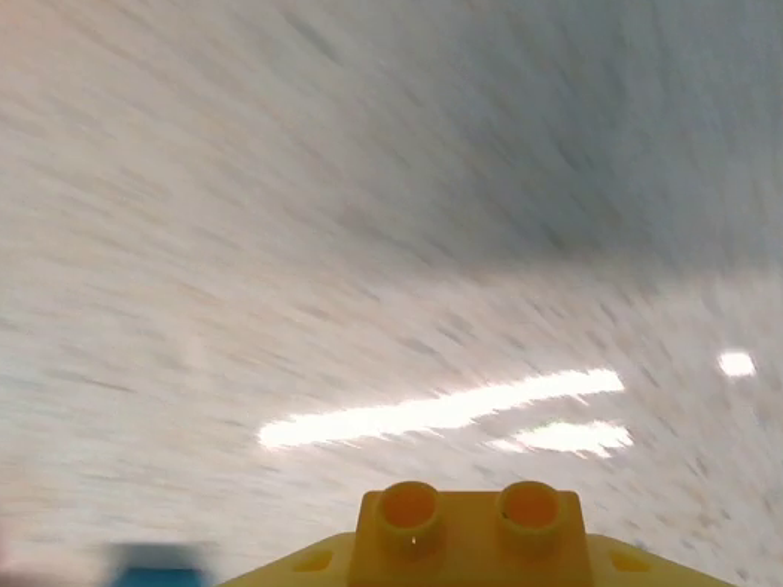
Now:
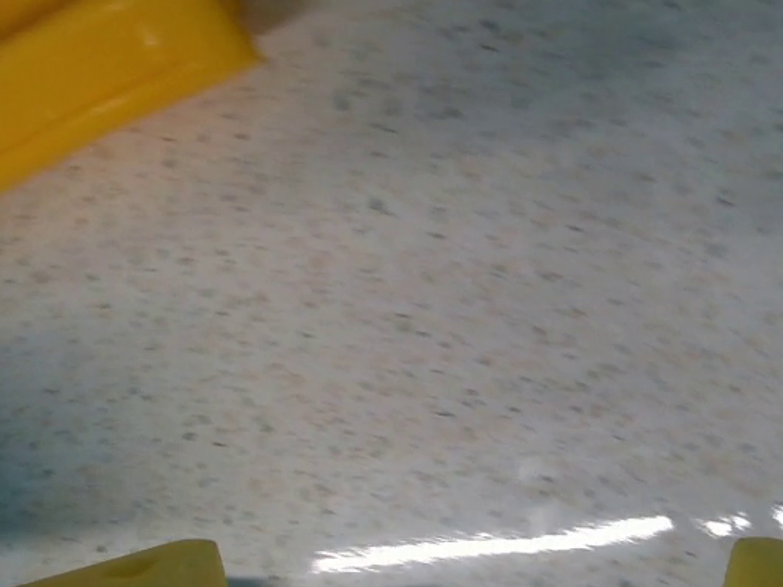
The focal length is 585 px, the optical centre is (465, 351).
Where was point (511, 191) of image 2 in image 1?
[525, 21]
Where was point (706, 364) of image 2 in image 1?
[782, 286]
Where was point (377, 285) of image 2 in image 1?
[321, 168]
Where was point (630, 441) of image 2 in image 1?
[667, 385]
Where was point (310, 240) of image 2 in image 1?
[215, 97]
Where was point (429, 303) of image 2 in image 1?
[398, 195]
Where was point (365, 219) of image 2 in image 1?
[298, 64]
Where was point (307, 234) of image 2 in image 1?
[209, 87]
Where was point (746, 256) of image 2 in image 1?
out of view
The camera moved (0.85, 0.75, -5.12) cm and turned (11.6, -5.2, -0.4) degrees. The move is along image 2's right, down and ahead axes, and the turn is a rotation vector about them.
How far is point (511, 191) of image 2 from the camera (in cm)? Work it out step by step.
In image 1: (525, 21)
Lens distortion: small
Corrected for the turn = (525, 21) rotated by (-11.6, 5.2, 0.4) degrees = (574, 160)
Parallax in x = 574 - 511 = 63 px
Pixels from centre = 574 - 465 = 109 px
Depth = (focal length · move right - pixels from centre · move ahead) / parallax = (585 · 0.85 - 109 · (-5.12)) / 63 = (497.25 - (-558.08)) / 63 = 1055.33 / 63 = 16.8 cm
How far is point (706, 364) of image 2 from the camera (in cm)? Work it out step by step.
In image 1: (782, 286)
Lens distortion: small
Corrected for the turn = (782, 286) rotated by (-11.6, 5.2, 0.4) degrees = (854, 407)
Parallax in x = 854 - 706 = 148 px
Pixels from centre = 854 - 465 = 389 px
Depth = (focal length · move right - pixels from centre · move ahead) / parallax = (585 · 0.85 - 389 · (-5.12)) / 148 = (497.25 - (-1991.68)) / 148 = 2488.93 / 148 = 16.8 cm
